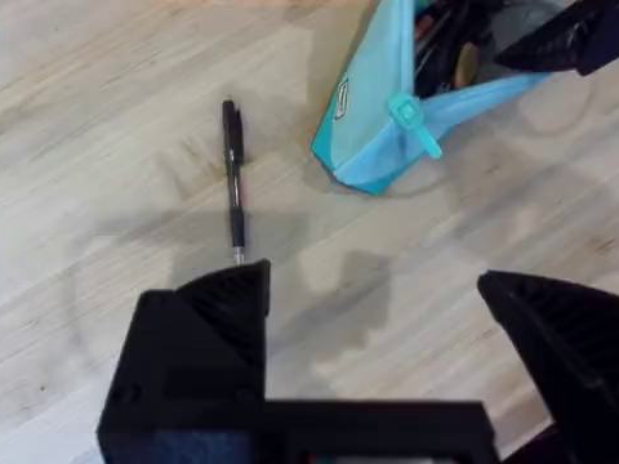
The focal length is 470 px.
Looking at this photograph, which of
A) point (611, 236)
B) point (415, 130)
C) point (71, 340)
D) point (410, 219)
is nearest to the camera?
point (415, 130)

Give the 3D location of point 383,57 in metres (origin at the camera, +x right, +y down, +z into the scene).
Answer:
(0.055, -0.131, 0.360)

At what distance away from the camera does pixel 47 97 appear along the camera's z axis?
379 mm

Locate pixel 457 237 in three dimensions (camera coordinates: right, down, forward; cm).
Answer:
(13.8, 0.6, 45.6)

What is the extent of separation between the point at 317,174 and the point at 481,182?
0.161 metres

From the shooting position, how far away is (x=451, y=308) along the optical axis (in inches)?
17.76

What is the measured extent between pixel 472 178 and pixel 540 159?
0.076 m

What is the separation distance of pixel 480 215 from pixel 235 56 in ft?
0.894

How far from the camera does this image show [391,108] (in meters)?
0.335

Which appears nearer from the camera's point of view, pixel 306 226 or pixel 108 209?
pixel 108 209

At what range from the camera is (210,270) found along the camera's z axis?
1.322ft

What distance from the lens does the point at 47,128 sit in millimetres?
378

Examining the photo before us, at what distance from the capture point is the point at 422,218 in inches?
17.67

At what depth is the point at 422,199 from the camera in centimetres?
45.0

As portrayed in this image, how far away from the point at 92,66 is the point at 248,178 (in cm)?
16.3

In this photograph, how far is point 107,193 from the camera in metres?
0.387
